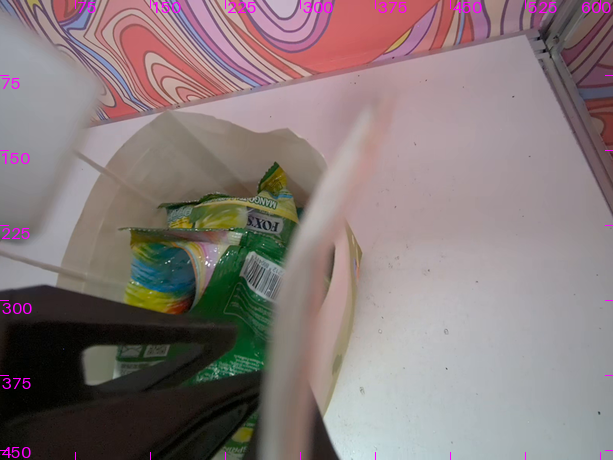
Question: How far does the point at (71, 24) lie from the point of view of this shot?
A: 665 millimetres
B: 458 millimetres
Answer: B

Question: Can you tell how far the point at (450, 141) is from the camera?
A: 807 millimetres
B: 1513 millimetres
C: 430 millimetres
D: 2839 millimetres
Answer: C

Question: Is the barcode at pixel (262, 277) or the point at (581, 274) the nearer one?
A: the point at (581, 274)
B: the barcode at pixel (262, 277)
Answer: B

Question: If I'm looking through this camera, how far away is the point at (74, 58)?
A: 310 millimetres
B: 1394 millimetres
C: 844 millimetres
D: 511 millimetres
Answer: D

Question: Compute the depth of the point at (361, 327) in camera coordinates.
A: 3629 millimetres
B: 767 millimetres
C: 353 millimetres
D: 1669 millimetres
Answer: C

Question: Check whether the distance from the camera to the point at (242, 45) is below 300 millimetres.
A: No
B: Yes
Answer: A

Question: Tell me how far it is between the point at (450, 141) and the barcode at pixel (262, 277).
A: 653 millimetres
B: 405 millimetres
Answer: B

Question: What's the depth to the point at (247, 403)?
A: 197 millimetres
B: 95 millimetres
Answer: B

